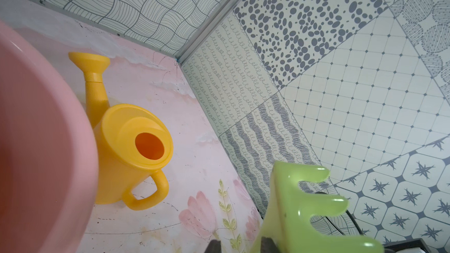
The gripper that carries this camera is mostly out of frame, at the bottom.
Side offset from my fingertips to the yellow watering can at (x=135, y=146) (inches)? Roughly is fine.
left 5

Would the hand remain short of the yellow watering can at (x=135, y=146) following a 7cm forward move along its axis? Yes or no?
Yes.

